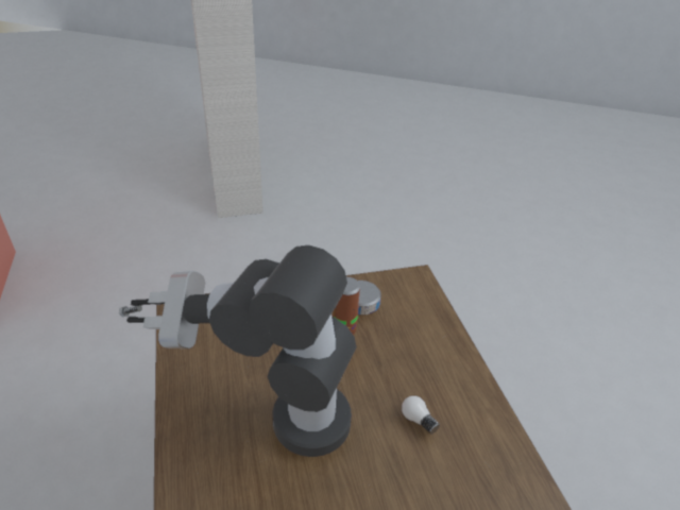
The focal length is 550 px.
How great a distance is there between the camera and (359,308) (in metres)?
1.215

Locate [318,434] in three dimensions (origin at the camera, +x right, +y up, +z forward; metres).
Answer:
(-0.038, -0.313, 0.950)

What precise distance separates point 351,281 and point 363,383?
20.5cm

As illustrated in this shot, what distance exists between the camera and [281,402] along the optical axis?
997 millimetres

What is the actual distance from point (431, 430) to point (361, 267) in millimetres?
1369

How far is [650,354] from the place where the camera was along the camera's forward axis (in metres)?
2.017

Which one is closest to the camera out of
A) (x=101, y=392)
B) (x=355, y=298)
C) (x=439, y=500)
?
(x=439, y=500)

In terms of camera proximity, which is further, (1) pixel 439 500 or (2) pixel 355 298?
(2) pixel 355 298

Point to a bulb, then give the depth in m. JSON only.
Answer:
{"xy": [419, 413], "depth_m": 0.994}

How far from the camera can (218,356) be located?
1.117 m

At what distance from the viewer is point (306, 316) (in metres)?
0.749

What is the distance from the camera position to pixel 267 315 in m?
0.780

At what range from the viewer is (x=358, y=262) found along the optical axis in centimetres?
234.3

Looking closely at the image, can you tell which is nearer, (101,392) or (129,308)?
(129,308)

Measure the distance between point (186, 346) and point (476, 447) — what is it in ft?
1.783

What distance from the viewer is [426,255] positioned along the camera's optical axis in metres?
2.403

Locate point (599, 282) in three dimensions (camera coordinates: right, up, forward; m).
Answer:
(1.071, -0.113, 2.317)

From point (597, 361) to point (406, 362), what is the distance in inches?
45.46
